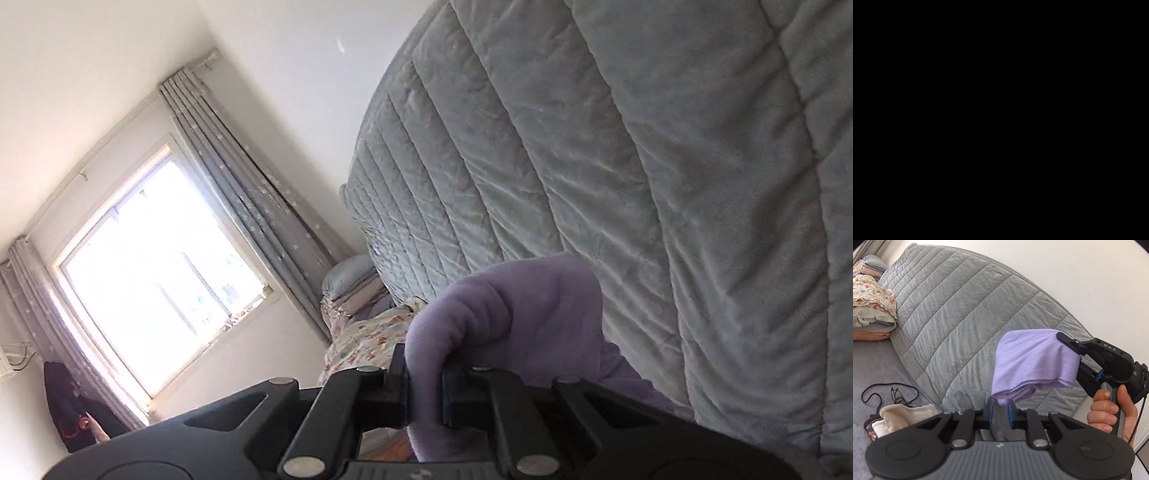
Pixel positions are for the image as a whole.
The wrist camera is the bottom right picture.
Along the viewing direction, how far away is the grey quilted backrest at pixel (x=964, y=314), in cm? 49.7 centimeters
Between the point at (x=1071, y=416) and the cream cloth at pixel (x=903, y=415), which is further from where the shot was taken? the point at (x=1071, y=416)
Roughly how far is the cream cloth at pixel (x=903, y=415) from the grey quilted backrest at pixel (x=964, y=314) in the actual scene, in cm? 41.7 centimeters
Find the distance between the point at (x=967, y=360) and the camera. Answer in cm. 47.2 centimeters
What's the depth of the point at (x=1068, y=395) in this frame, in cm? 41.9 centimeters
